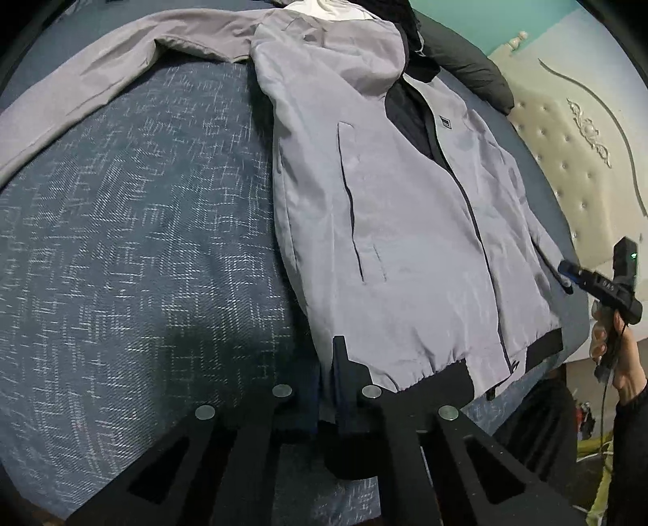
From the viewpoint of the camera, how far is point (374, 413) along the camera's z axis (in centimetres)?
7.1

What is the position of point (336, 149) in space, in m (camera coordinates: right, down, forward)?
(0.010, -0.101, 0.182)

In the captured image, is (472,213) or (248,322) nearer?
(248,322)

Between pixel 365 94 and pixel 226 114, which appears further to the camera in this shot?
pixel 365 94

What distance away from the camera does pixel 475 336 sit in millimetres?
188

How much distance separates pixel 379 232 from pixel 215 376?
14.4 cm

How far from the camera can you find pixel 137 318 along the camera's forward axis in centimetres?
9.6

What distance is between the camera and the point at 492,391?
198 millimetres

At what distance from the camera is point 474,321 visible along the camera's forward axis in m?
0.194

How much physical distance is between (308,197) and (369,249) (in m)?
0.054

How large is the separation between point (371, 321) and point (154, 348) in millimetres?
120

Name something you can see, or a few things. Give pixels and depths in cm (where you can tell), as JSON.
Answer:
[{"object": "zip", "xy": [470, 211], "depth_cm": 26.8}, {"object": "dark coat", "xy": [470, 69]}, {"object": "grey jacket", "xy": [397, 227], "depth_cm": 19.1}, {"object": "padded cream headboard", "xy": [575, 158]}, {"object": "bed", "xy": [134, 251], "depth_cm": 10.4}]

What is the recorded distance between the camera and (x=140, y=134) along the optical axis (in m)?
0.119

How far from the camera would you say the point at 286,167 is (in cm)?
14.9

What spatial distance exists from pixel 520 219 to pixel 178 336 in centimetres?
47.8

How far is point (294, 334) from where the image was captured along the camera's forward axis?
132 mm

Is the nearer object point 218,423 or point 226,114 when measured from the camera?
point 218,423

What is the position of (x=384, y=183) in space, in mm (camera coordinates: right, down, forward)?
(52, -79, 200)
